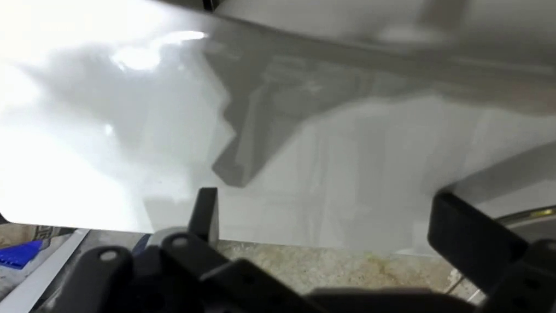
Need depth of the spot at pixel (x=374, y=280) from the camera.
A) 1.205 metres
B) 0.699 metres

A)

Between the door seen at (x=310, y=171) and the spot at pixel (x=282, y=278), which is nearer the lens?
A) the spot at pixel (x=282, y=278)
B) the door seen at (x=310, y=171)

B)

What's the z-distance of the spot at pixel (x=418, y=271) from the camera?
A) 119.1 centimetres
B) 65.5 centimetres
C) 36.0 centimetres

A)

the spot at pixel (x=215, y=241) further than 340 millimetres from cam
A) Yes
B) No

B)

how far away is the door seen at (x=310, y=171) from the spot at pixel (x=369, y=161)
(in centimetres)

2.2 centimetres

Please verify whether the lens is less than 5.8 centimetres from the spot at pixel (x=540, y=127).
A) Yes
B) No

B)

